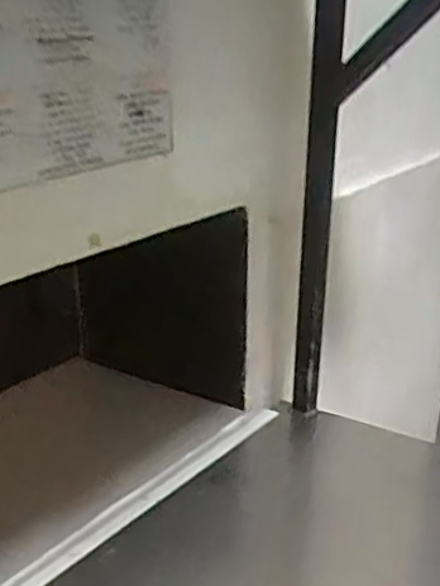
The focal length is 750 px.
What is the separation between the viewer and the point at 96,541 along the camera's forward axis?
696mm

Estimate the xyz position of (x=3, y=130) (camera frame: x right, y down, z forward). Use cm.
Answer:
(-16.3, -12.0, 57.5)

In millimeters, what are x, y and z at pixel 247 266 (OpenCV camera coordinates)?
(32, -30, 918)

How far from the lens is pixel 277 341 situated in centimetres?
95.1

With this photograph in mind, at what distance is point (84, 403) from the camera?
1009 mm

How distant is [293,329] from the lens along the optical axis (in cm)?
96.6

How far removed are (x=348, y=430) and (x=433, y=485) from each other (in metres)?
0.16

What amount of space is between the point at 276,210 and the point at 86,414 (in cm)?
36.9

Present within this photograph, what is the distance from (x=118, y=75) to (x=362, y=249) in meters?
0.69

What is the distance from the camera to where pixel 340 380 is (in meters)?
1.47

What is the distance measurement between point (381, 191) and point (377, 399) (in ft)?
1.76

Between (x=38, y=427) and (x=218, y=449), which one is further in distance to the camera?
(x=38, y=427)

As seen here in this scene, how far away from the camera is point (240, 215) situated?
871 mm

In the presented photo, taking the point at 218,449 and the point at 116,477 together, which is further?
the point at 116,477

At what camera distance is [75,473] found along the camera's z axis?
37.41 inches

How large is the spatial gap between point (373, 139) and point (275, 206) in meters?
0.22

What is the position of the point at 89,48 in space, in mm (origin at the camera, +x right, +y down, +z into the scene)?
(-107, -196, 635)

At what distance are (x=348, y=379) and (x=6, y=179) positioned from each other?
39.90 inches

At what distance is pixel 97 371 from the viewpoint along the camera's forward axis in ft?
3.48

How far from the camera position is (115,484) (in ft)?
3.10
